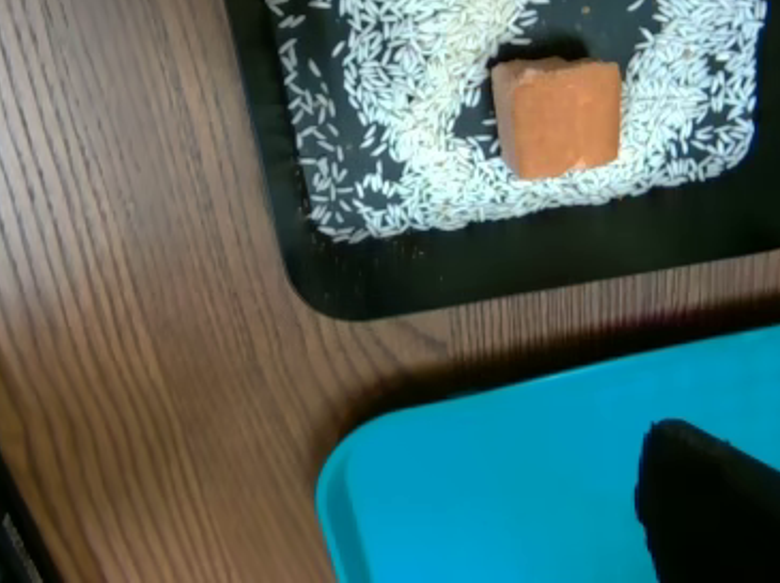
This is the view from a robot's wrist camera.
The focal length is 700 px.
In the gripper's own frame, what is the left/right and up/down move toward the small orange food cube at pixel (558, 99)? Answer: Right: 7.9 centimetres and up: 0.4 centimetres.
Please estimate how far the small orange food cube at pixel (558, 99) lies ahead of the gripper tips along its pointing axis. Answer: Roughly 14.4 centimetres.
how far the black tray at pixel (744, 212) from gripper fingers Answer: Roughly 23.7 centimetres.
